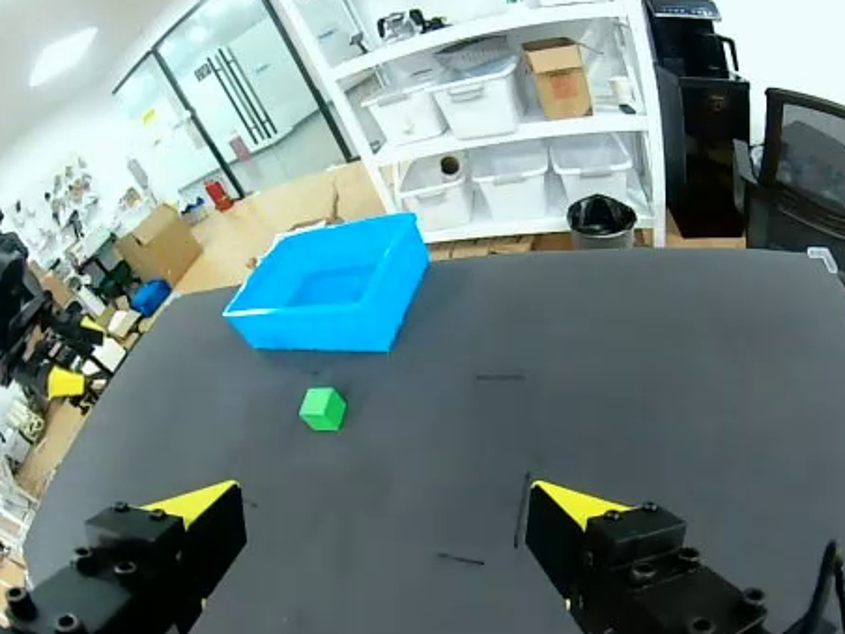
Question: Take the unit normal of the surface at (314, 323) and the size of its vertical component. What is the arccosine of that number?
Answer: 86 degrees

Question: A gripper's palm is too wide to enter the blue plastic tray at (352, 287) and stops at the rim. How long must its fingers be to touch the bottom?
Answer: 6.7 centimeters

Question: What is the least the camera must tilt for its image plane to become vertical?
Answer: 40 degrees

